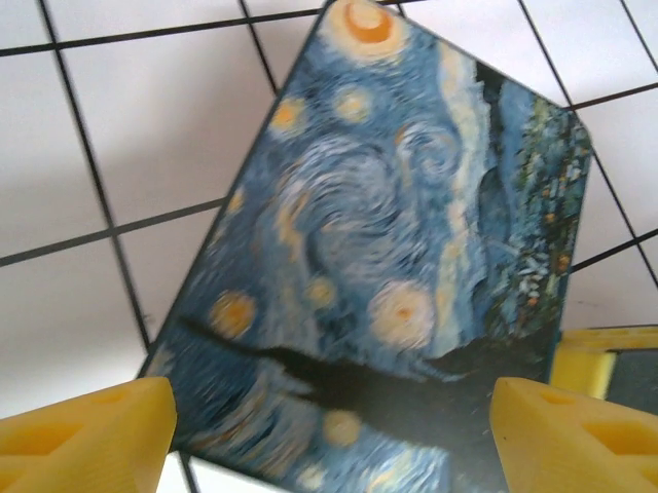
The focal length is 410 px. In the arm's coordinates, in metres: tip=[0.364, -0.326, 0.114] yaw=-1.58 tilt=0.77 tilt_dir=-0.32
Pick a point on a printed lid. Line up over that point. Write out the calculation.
Printed lid: pixel (401, 236)
Where the gripper would land: (305, 387)
Offset right in the image: about 0.034 m
Offset up in the image: about 0.049 m
Image right, in the arm's axes = (cos(yaw), sin(yaw)) = (cos(-1.58), sin(-1.58)) = (-0.009, -1.000)
Image up, in the arm's axes = (-sin(yaw), cos(yaw)) = (1.000, -0.009)
Move = offset right * image right + offset up * image up = 0.034 * (-0.009, -1.000) + 0.049 * (1.000, -0.009) = (0.049, -0.034) m
New position = tip + move = (0.364, -0.326) + (0.049, -0.034) = (0.413, -0.360) m
Length of the move = sqrt(0.049^2 + (-0.034)^2) = 0.060 m
Lined up to begin with (within 0.02 m)? 0.060 >= 0.02, so no
